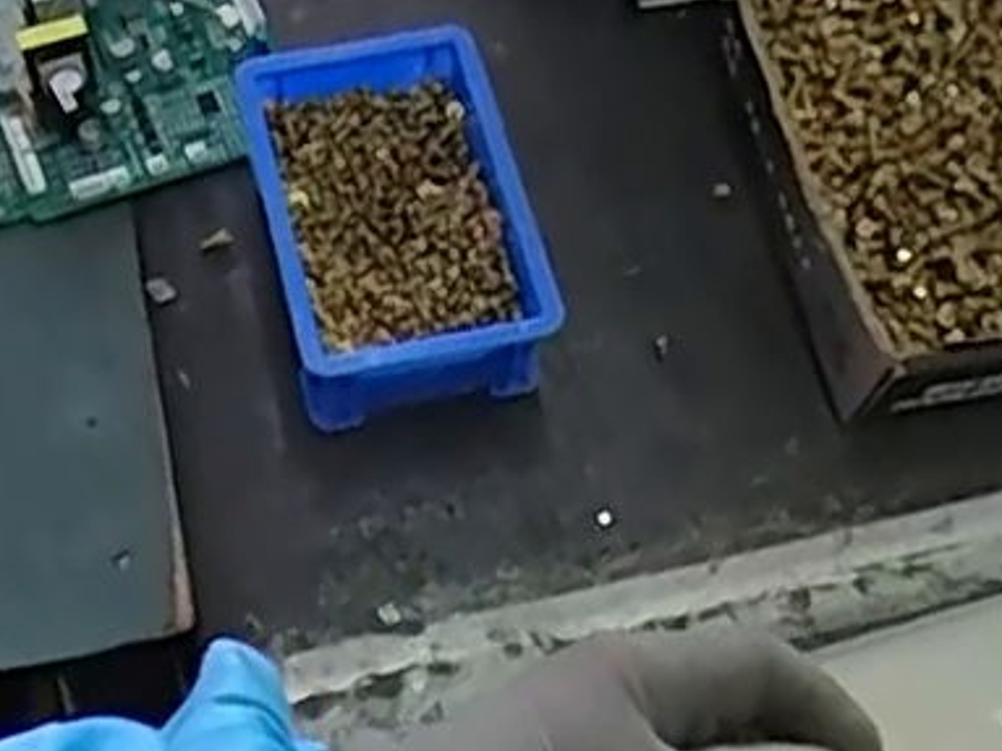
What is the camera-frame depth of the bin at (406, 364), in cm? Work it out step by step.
Edges: (363, 38), (444, 395)
Physical size parallel to the image plane ≈ 14.6 cm
Size in the image = sqrt((444 - 363)^2 + (395 - 38)^2) = 366 px
Focal length ≈ 1470 px
Distance = focal length * physical size / size in the image = 1470 * 14.6 / 366 = 58.6 cm
